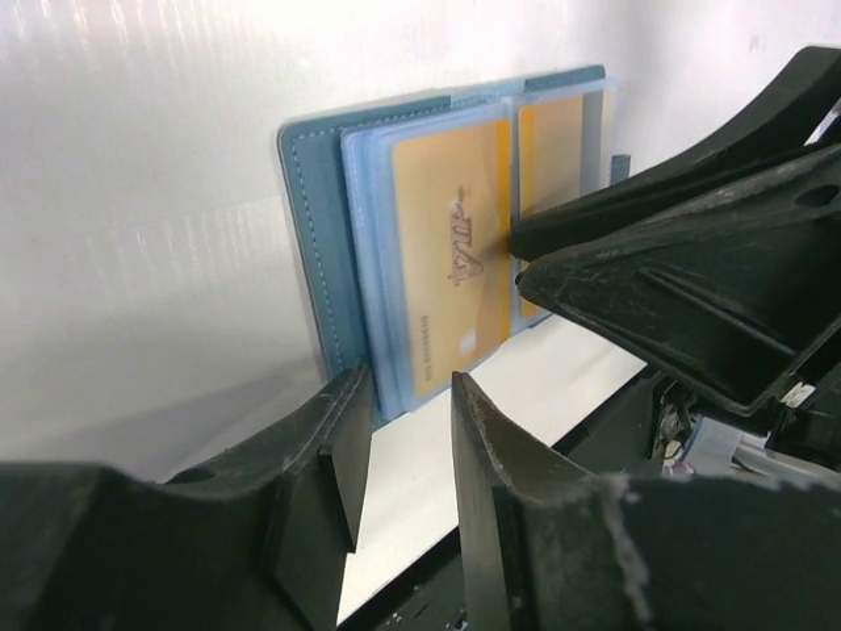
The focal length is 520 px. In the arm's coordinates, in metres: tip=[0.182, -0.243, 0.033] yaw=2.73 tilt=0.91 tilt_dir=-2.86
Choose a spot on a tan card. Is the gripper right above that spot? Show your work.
Tan card: pixel (451, 174)
Going straight down, the gripper lands at: (368, 355)
Error right in the image ≈ 0.032 m
Error up in the image ≈ 0.054 m
Image right, in the arm's axes = (cos(yaw), sin(yaw)) = (cos(2.73), sin(2.73)) = (-0.916, 0.400)
Image up, in the arm's axes = (-sin(yaw), cos(yaw)) = (-0.400, -0.916)
Move = error right * image right + error up * image up = 0.032 * (-0.916, 0.400) + 0.054 * (-0.400, -0.916) = (-0.051, -0.037) m
Target = tip + move = (0.182, -0.243) + (-0.051, -0.037) = (0.131, -0.280) m
Length of the move = sqrt((-0.051)^2 + (-0.037)^2) = 0.063 m
Lined up (within 0.02 m)? 0.063 >= 0.02, so no
